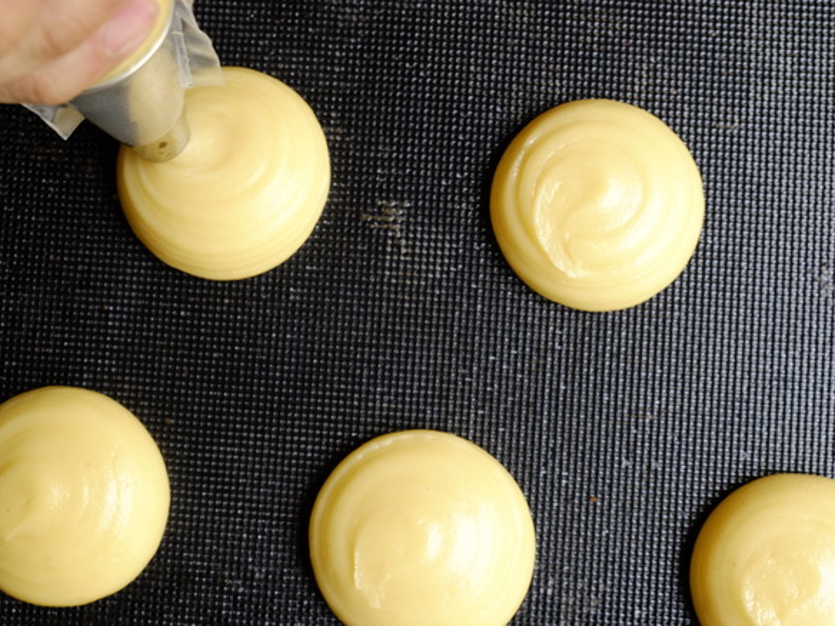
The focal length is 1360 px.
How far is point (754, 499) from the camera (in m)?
0.282
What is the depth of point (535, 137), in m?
0.287
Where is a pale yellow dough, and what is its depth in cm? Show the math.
Pixel: (60, 496)
Opposite edges: (46, 388), (75, 605)
Size in the image = sqrt((75 - 46)^2 + (605 - 388)^2) = 219 px
Physical size ≈ 4.5 cm
Distance = focal length * physical size / size in the image = 1360 * 4.5 / 219 = 27.9 cm
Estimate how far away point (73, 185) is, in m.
0.293
